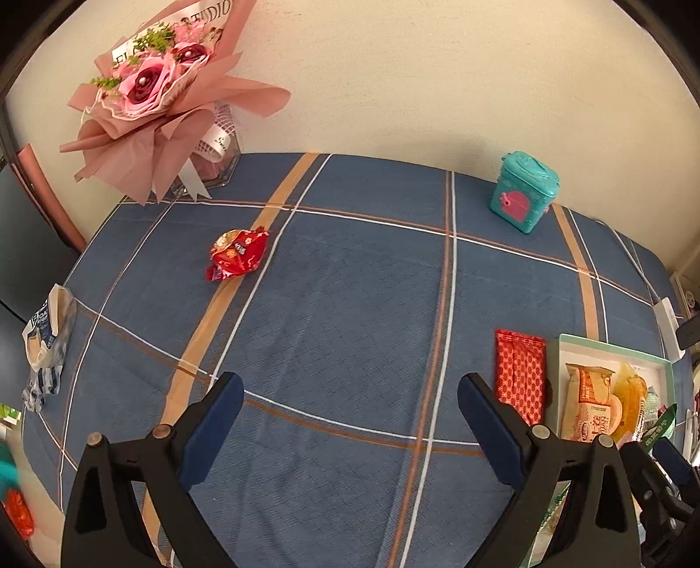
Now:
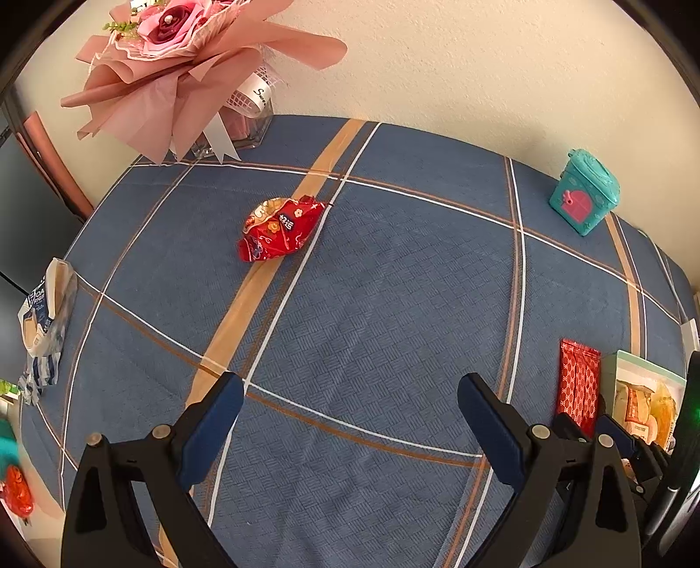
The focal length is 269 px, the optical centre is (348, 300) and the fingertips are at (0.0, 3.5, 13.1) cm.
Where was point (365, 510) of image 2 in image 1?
[310, 485]
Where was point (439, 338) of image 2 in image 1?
[369, 335]
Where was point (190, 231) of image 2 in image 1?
[170, 260]
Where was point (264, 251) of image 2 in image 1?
[223, 272]
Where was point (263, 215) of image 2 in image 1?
[223, 244]
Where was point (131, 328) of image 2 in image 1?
[123, 341]
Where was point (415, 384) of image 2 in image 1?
[348, 374]
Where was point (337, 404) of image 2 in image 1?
[283, 392]
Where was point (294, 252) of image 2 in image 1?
[250, 273]
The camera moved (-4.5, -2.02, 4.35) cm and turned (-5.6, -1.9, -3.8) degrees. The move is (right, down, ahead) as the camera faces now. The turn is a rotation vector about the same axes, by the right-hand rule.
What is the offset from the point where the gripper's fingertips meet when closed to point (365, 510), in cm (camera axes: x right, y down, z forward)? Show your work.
Match in image 1: (310, 485)
Lens distortion: too large to triangulate
Estimated depth: about 14.6 cm
Right of the camera: about 1.2 cm
Down from the camera: about 14.7 cm
From the fingertips = (right, down, depth) - fingertips = (1.2, 14.7, 14.6) - (0.0, 3.5, 13.1) = (1.2, 11.2, 1.5) cm
Between the fingers? no
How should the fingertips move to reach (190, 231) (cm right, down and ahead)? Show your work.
Match in image 1: (170, 260)
Lens distortion: too large to triangulate
Estimated depth: about 25.2 cm
Right of the camera: about -17.3 cm
Down from the camera: about -7.6 cm
From the fingertips = (right, down, depth) - fingertips = (-17.3, -7.6, 25.2) - (0.0, 3.5, 13.1) = (-17.3, -11.1, 12.1) cm
Between the fingers? no
